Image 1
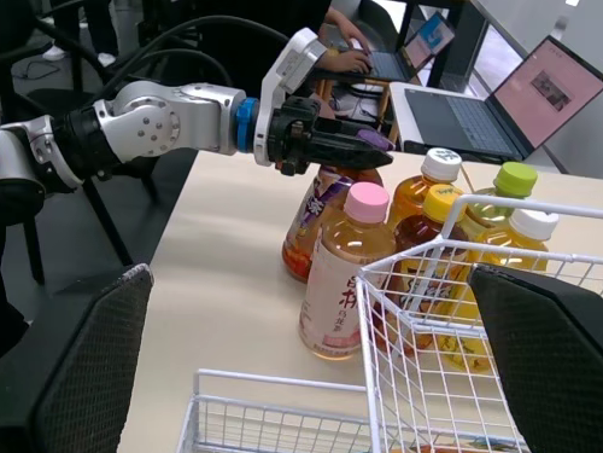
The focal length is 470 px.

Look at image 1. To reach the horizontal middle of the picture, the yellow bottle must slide left.
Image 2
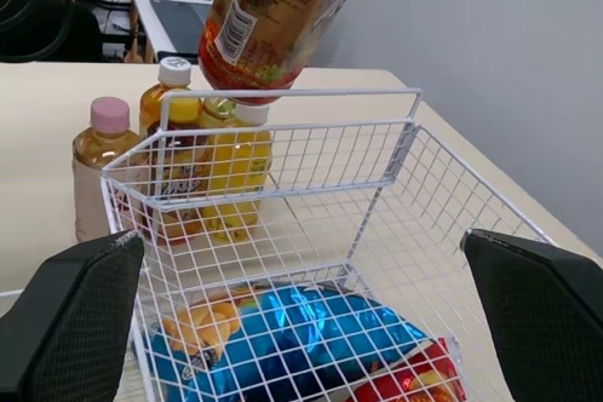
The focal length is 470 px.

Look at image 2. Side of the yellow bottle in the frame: left.
